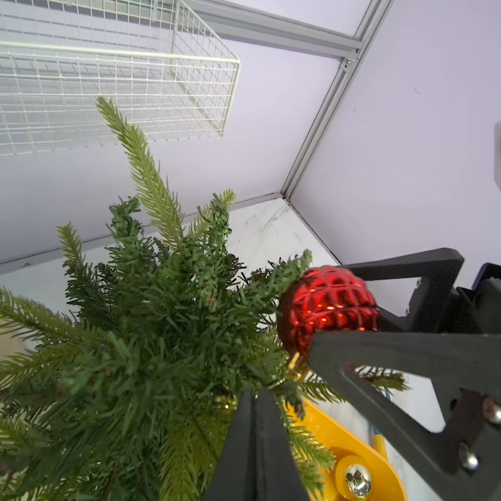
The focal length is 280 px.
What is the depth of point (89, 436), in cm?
14.4
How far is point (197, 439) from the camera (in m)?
0.149
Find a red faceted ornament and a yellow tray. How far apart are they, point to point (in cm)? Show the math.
Red faceted ornament: at (329, 301), depth ≈ 13.7 cm
Yellow tray: at (334, 435), depth ≈ 46.1 cm
Difference in the image plane ≈ 27.9 cm
Depth difference = 46.1 − 13.7 = 32.4 cm
Total distance = √(difference in the image plane² + depth difference²) = √(27.9² + 32.4²) = 42.8 cm
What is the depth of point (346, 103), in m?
0.693
